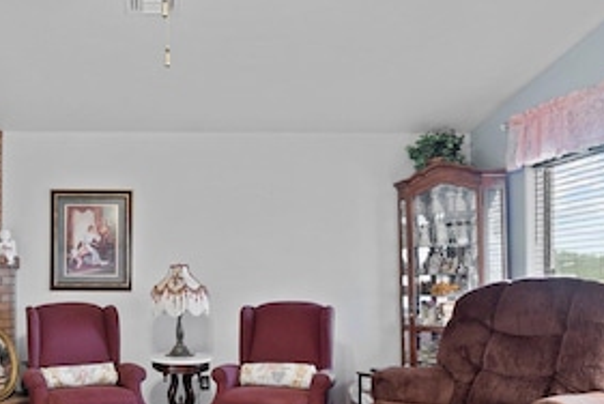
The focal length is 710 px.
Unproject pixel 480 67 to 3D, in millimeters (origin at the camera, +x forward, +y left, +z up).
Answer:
(5008, -1088, 834)

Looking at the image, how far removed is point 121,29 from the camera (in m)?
4.11

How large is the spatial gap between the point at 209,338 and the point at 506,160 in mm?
2466

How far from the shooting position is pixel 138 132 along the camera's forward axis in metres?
5.50

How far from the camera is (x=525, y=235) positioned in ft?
17.5

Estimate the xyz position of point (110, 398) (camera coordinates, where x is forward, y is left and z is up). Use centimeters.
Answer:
(405, 114, -118)

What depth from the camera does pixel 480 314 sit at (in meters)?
4.06

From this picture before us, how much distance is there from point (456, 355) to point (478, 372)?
15 centimetres

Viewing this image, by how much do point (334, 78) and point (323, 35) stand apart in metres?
0.57

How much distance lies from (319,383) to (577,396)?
1.35 meters

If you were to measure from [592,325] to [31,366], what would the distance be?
310cm

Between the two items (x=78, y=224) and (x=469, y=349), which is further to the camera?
(x=78, y=224)

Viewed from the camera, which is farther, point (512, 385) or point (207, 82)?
point (207, 82)

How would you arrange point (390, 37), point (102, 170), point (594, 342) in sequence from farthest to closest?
point (102, 170)
point (390, 37)
point (594, 342)

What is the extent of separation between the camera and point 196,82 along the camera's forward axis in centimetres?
485

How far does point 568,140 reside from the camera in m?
4.72

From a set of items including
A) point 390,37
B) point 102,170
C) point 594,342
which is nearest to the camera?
point 594,342

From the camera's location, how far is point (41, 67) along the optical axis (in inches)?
174

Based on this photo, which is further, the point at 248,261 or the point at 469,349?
the point at 248,261

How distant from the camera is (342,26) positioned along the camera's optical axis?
435 cm

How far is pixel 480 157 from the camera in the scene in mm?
5896

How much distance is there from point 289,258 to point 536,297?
2183 millimetres

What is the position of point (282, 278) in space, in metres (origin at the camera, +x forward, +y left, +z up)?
(5.60, 0.17, -0.60)
